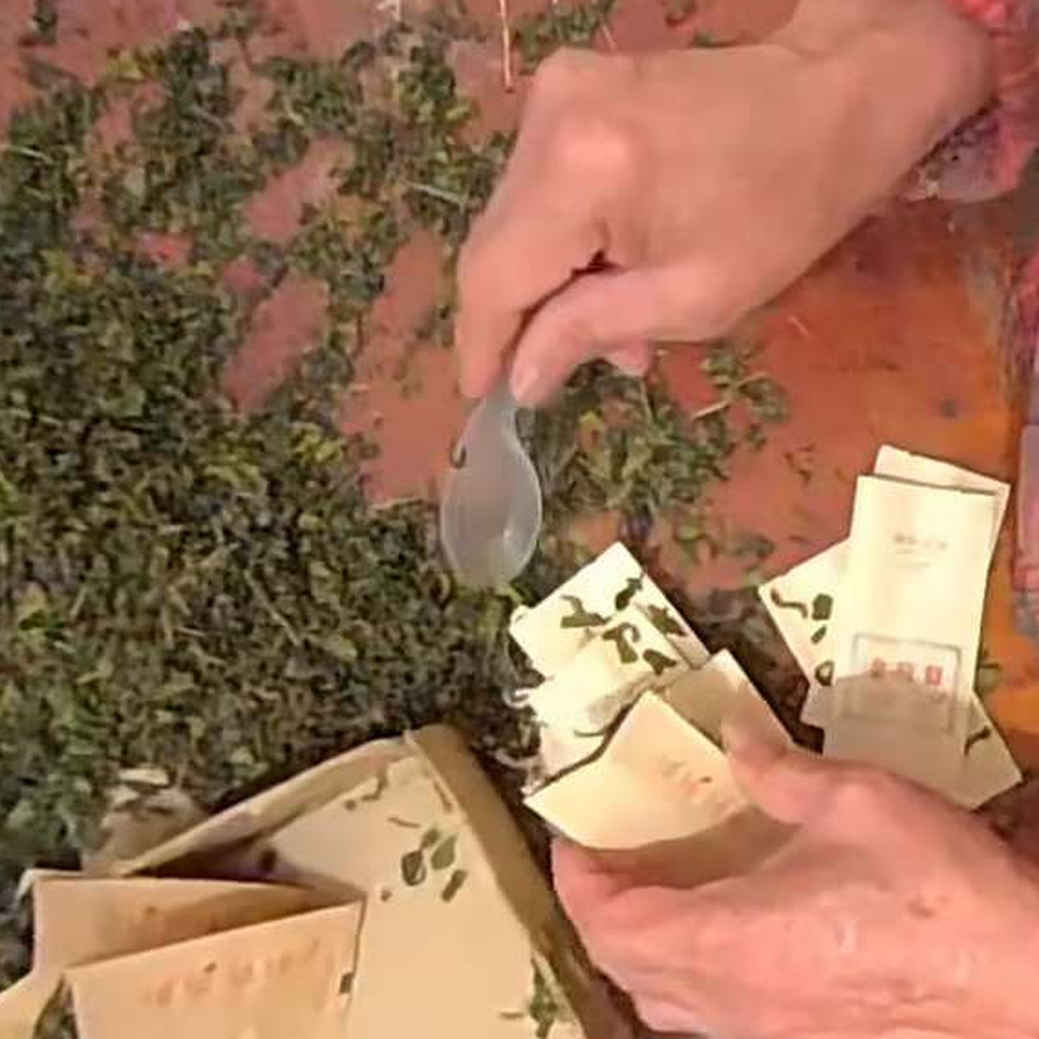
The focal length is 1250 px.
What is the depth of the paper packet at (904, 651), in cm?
46.8
